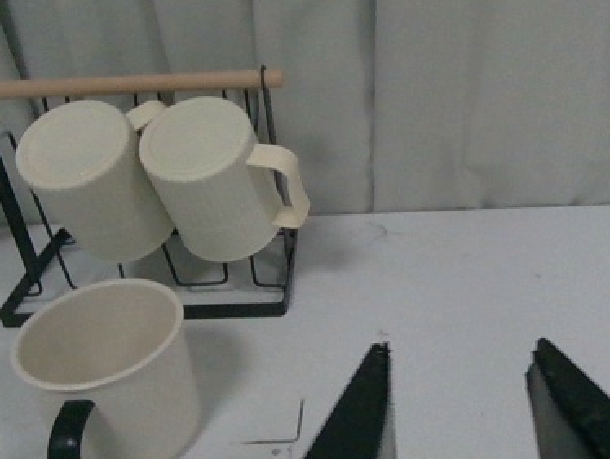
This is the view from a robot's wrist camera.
Input: In this photo, does pixel (4, 412) lie less than 9.8 inches from the point the shot was taken from? Write 1 for yes and 0 for no.
Output: 0
Input: In this photo, does pixel (341, 234) lie less than 13 inches from the point the shot was taken from? Write 1 for yes and 0 for no.
Output: 0
Input: In this photo, does pixel (516, 301) lie less than 10 inches from the point the shot was taken from? Write 1 for yes and 0 for no.
Output: 0
Input: In this photo, does pixel (457, 204) lie less than 50 inches from the point the shot was taken from? Write 1 for yes and 0 for no.
Output: 1
Input: In this photo, does pixel (325, 92) lie less than 30 inches from the point the shot was taken from? Write 1 for yes and 0 for no.
Output: 1
Input: In this photo, does pixel (251, 376) lie less than 9 inches from the point the shot was taken from? Write 1 for yes and 0 for no.
Output: 0
Input: Compute the depth of pixel (503, 438) in camera coordinates.
Output: about 15.7 inches
